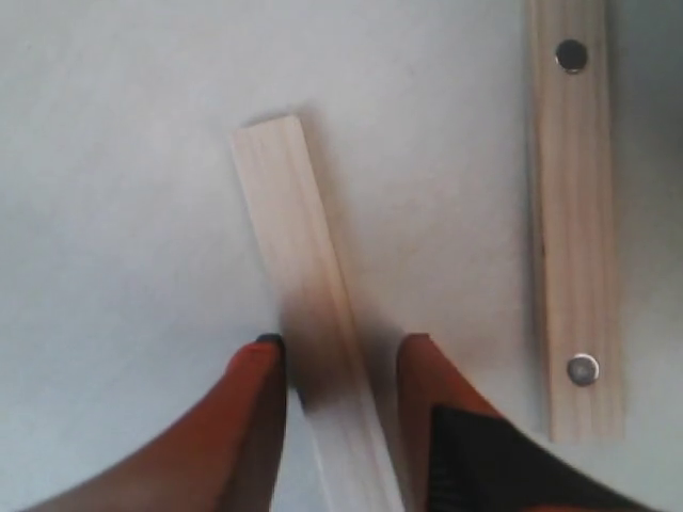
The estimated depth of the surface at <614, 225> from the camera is 127 millimeters.
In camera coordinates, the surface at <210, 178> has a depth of 131 millimeters.
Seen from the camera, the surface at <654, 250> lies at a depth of 128 millimeters.
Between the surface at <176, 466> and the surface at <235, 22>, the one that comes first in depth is the surface at <176, 466>.
